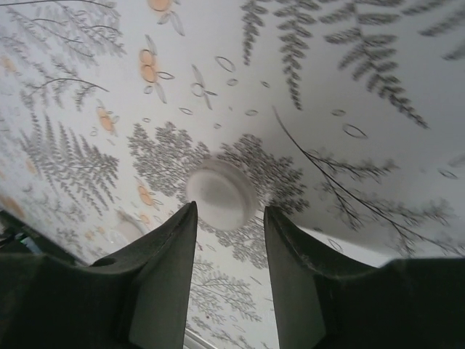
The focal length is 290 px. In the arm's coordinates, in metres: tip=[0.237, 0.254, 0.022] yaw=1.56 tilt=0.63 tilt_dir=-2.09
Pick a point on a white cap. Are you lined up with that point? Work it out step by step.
White cap: at (219, 195)
Where the gripper would land if lowered vertically: (235, 204)
Error right in the image ≈ -0.011 m
Error up in the image ≈ 0.003 m
Image right, in the arm's axes = (cos(yaw), sin(yaw)) = (cos(1.56), sin(1.56)) = (0.011, 1.000)
Image up, in the arm's axes = (-sin(yaw), cos(yaw)) = (-1.000, 0.011)
Move = error right × image right + error up × image up = -0.011 × (0.011, 1.000) + 0.003 × (-1.000, 0.011) = (-0.003, -0.011) m
Goal = tip + move = (0.237, 0.254) + (-0.003, -0.011) = (0.234, 0.243) m
Distance to move = √((-0.003)² + (-0.011)²) = 0.011 m
Lined up (within 0.02 m)? 0.011 < 0.02, so yes
